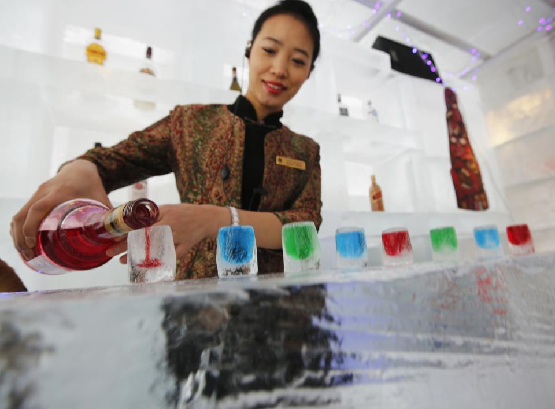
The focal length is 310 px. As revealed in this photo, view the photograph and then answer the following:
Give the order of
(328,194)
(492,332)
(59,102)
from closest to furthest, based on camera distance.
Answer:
(492,332) → (59,102) → (328,194)

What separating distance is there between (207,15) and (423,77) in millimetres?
2006

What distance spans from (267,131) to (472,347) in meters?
0.79

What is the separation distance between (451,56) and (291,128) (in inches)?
88.5

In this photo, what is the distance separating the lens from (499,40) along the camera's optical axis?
114 inches

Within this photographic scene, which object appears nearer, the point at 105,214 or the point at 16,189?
the point at 105,214

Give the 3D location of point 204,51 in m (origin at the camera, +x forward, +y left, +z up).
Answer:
(1.70, 0.40, 0.83)

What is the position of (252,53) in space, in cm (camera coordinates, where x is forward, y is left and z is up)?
(104, 8, 50)

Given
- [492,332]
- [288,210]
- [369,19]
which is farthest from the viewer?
[369,19]

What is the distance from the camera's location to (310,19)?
1026mm

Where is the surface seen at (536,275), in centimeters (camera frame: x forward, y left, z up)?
(44, -36, -10)

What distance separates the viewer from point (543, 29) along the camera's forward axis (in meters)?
2.79

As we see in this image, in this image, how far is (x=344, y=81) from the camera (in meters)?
2.54

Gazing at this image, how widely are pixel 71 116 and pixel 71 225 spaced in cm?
120

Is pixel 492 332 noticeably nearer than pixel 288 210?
Yes

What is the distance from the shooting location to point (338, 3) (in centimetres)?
221

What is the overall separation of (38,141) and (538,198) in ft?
12.0

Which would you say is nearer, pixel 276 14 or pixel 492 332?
pixel 492 332

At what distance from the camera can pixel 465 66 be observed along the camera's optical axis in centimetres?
321

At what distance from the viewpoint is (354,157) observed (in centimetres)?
248

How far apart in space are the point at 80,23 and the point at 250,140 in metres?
1.32

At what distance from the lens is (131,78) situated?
135 centimetres

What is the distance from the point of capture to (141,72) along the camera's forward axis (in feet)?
4.69
